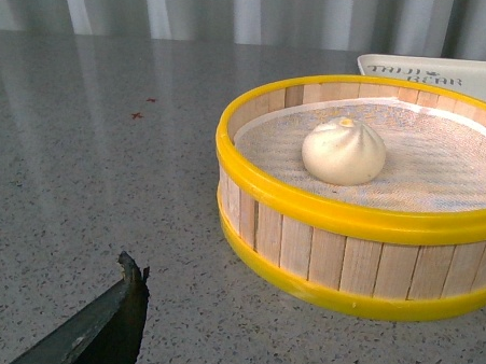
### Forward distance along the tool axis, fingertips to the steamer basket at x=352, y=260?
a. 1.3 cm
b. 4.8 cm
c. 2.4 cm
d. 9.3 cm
d. 9.3 cm

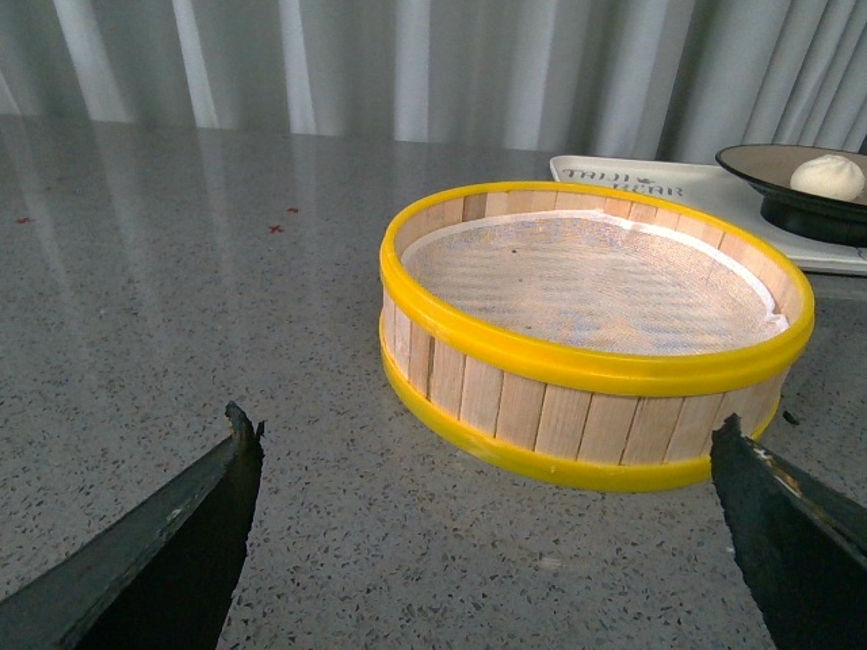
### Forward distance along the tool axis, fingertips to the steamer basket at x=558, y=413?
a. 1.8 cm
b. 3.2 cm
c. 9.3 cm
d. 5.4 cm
c. 9.3 cm

